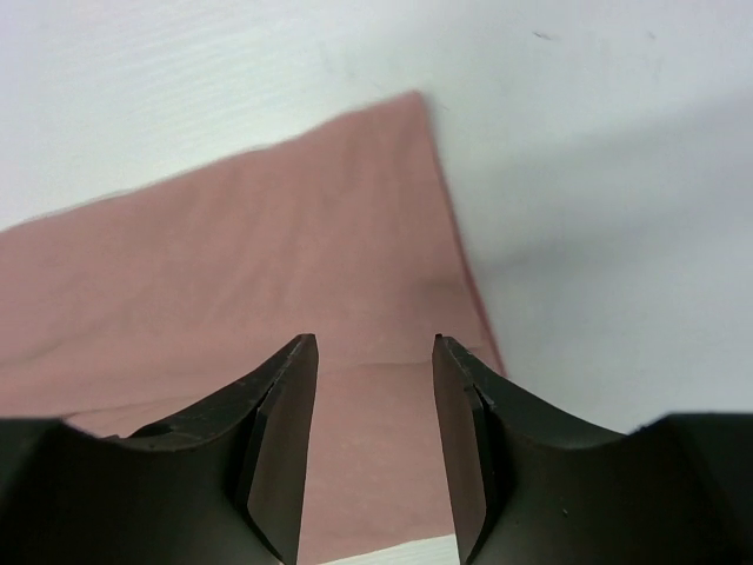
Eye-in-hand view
1. Depth reading at the pink cloth located at (x=147, y=297), in millimetres? No need to be exact. Answer in a sentence.
From where the picture was taken, the pink cloth located at (x=147, y=297) is about 247 millimetres away.
2. how much to nudge the hand left or right for the pink cloth located at (x=147, y=297)
Measure in millimetres. No need to be exact. Answer in a sentence.
I need to move sideways to line up with the pink cloth located at (x=147, y=297), and the move is 121 millimetres to the left.
